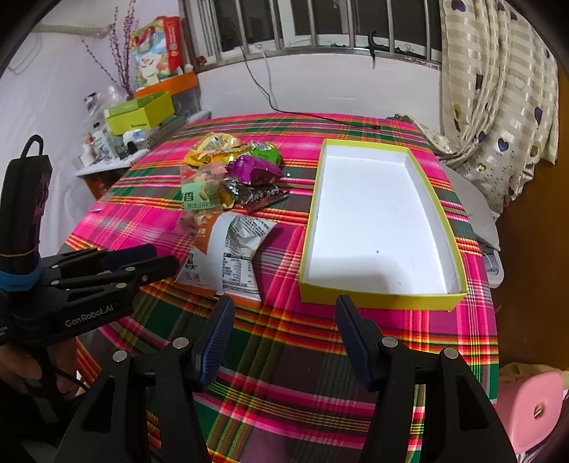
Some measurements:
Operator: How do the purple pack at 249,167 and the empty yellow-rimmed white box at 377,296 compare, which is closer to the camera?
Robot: empty yellow-rimmed white box
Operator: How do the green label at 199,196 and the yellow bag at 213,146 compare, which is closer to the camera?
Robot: green label
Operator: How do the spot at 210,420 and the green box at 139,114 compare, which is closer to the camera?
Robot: spot at 210,420
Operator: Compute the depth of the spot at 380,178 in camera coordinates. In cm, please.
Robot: 30.3
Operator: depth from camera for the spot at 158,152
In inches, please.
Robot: 20.8
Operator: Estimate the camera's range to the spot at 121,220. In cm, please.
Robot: 32.1
